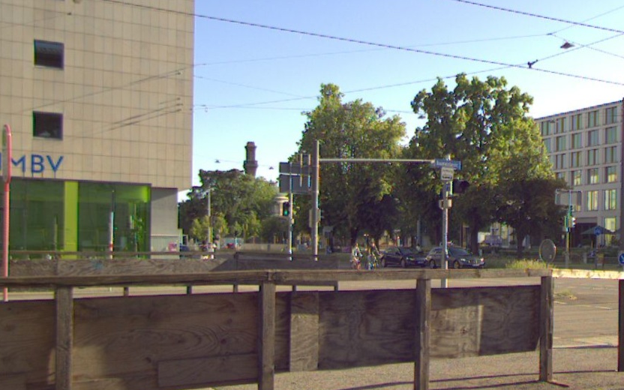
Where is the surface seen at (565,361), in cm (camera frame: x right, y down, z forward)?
(281, 178, 781)

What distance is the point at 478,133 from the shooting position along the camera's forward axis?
218ft

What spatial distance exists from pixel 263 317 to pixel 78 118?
34953 millimetres

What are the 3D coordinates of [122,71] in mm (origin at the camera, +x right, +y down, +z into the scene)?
(-9370, -5934, 39597)

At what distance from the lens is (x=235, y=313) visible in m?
5.78

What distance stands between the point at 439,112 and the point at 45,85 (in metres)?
37.2

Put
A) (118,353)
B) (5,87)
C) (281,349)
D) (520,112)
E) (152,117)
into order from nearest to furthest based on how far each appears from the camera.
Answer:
(118,353) < (281,349) < (5,87) < (152,117) < (520,112)

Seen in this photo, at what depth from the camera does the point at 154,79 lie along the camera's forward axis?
40.2m

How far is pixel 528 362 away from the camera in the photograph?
311 inches

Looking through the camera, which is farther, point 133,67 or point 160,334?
point 133,67

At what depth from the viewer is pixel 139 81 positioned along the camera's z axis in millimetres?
39900

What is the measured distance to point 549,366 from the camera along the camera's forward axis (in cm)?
735

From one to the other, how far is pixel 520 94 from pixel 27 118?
43456 mm

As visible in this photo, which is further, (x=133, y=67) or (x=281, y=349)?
(x=133, y=67)

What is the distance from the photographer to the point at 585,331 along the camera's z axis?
433 inches

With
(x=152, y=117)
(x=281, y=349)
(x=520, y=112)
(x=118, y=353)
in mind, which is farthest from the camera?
(x=520, y=112)

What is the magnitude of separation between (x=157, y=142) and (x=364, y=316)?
35.0m

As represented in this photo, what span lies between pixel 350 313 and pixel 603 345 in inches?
184

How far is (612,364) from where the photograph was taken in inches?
302

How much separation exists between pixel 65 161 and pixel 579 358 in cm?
3402

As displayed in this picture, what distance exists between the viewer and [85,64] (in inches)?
1534

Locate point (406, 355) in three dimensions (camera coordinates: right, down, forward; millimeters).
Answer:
(838, 1348, 6348)
